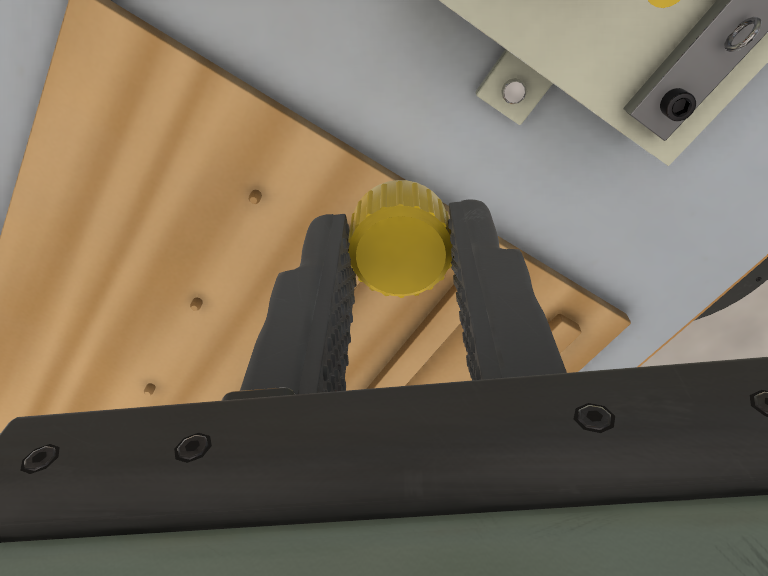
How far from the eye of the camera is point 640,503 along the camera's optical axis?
0.061 m

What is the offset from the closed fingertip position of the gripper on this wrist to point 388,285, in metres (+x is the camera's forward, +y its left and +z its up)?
(-0.005, 0.004, -0.013)

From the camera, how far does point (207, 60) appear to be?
235mm

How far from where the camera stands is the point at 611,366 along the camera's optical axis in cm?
32.3

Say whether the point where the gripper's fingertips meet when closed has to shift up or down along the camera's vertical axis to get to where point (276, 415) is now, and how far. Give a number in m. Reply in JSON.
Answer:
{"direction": "down", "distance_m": 0.031}

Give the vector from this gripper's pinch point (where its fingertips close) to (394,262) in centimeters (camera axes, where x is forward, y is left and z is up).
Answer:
(-0.9, 0.2, -0.7)

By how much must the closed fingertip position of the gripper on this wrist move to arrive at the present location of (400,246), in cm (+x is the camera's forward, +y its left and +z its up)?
(-1.2, 0.0, -0.3)

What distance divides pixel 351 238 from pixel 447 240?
0.083ft

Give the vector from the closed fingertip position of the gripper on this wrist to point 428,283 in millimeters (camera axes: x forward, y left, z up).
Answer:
(-6, -7, -13)

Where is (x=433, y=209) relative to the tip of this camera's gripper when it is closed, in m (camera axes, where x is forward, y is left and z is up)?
(-0.013, -0.008, 0.006)

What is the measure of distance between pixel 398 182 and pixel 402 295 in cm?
3.1

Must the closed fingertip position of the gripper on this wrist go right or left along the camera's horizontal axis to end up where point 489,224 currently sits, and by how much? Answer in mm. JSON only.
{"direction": "right", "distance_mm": 22}

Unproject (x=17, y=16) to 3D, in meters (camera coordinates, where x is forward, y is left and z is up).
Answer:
(0.229, 0.147, 0.109)

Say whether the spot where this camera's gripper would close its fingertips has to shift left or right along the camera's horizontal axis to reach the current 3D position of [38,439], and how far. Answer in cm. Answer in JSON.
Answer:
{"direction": "left", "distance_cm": 5.2}

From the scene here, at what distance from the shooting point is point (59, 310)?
0.298m

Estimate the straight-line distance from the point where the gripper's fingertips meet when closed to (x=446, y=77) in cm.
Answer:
10.8

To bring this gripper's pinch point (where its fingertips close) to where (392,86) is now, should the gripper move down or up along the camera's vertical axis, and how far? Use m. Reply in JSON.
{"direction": "up", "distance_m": 0.071}

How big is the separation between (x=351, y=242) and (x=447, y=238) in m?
0.025

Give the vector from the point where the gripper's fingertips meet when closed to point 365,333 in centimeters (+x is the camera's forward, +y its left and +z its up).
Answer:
(13.9, 1.5, -3.8)

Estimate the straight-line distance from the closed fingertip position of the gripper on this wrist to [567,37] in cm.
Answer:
9.8
